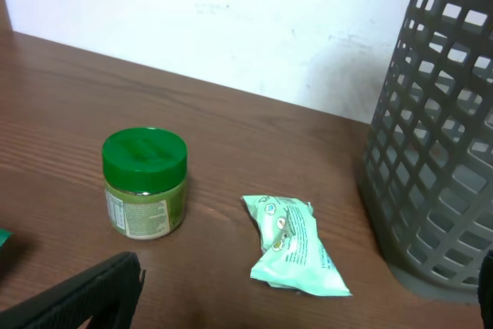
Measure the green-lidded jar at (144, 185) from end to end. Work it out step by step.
Actual span ≈ 9.9 cm
Edge pixels: (144, 127), (144, 238)
Apparent span = 238 - 127 = 111 px
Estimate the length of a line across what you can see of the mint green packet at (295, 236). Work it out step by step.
Actual span ≈ 8.6 cm
Edge pixels: (291, 198), (301, 290)
Apparent span = √((301 - 291)² + (290 - 198)²) = 93 px
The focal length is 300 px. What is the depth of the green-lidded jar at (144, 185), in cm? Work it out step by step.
Distance from the camera = focal length · actual span / apparent span = 300 · 9.9 / 111 = 26.8 cm
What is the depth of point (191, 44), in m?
0.561
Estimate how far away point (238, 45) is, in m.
0.555
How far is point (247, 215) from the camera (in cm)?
32.7
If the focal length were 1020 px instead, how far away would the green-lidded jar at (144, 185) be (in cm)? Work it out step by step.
Distance from the camera = focal length · actual span / apparent span = 1020 · 9.9 / 111 = 91.0 cm
